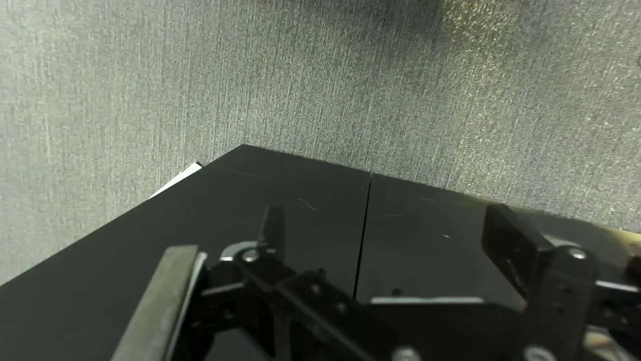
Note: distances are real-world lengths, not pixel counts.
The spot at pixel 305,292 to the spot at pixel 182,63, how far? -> 97.8cm
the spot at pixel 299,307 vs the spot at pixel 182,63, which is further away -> The spot at pixel 182,63
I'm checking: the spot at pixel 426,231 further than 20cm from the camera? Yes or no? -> Yes
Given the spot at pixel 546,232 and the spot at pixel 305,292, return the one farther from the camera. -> The spot at pixel 546,232
